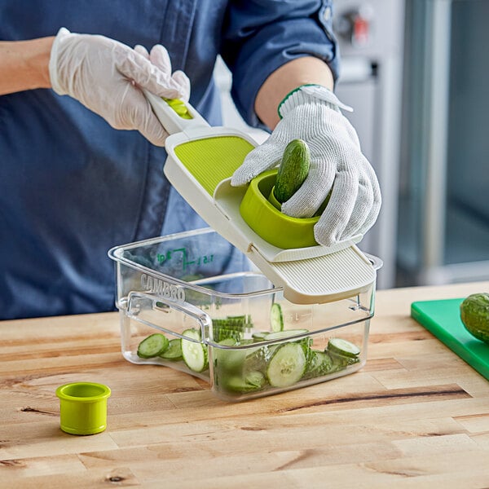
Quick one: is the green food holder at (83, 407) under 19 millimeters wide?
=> No
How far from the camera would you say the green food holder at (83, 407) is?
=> I'd estimate 1006 millimeters.
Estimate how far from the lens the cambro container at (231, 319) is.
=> The cambro container at (231, 319) sits about 1104 millimeters away.
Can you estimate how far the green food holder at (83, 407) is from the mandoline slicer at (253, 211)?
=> That's roughly 207 millimeters.
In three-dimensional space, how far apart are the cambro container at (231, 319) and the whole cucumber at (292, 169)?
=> About 151 millimeters.
